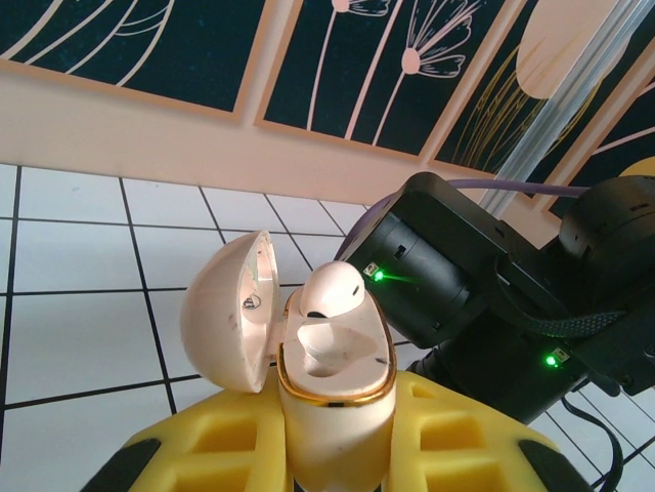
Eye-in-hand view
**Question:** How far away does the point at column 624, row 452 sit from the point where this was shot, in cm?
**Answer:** approximately 46.4 cm

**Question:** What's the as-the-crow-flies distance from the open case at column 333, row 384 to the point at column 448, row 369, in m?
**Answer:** approximately 0.153 m

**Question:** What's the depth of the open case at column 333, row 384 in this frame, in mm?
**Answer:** approximately 67 mm

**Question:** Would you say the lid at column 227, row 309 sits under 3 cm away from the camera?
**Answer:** no

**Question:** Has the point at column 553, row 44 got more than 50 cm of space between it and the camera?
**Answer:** yes

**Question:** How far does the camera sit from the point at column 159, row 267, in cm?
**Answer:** approximately 40.4 cm

